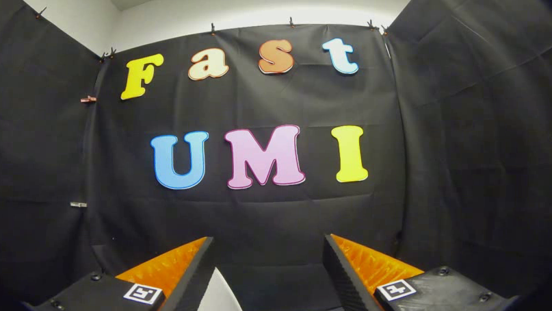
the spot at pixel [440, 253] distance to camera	74.8 centimetres
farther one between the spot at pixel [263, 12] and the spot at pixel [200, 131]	the spot at pixel [263, 12]
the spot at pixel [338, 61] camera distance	117.7 centimetres
